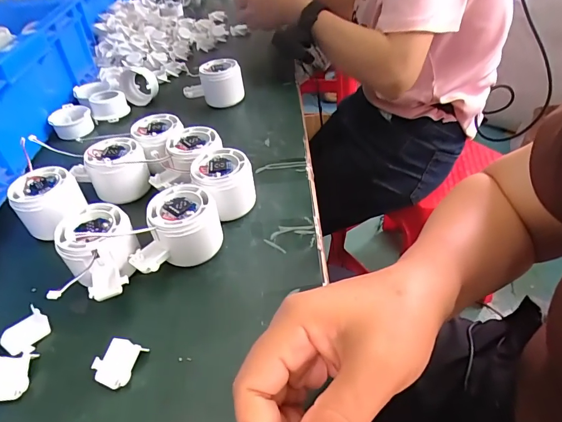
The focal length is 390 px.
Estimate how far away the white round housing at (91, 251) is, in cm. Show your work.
Edges: (81, 209), (120, 294)
Physical size ≈ 7.7 cm
Apparent size = √((120 − 81)² + (294 − 209)²) = 94 px
Depth = focal length × physical size / apparent size = 390 × 7.7 / 94 = 31.9 cm
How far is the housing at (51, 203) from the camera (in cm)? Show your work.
Edges: (12, 182), (53, 239)
Physical size ≈ 6.8 cm
Apparent size = √((53 − 12)² + (239 − 182)²) = 70 px
Depth = focal length × physical size / apparent size = 390 × 6.8 / 70 = 37.9 cm
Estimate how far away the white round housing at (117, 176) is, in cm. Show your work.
Edges: (117, 137), (117, 204)
Physical size ≈ 6.9 cm
Apparent size = 204 − 137 = 67 px
Depth = focal length × physical size / apparent size = 390 × 6.9 / 67 = 40.2 cm
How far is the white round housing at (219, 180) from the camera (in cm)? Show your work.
Edges: (223, 148), (223, 221)
Physical size ≈ 7.2 cm
Apparent size = 221 − 148 = 73 px
Depth = focal length × physical size / apparent size = 390 × 7.2 / 73 = 38.5 cm
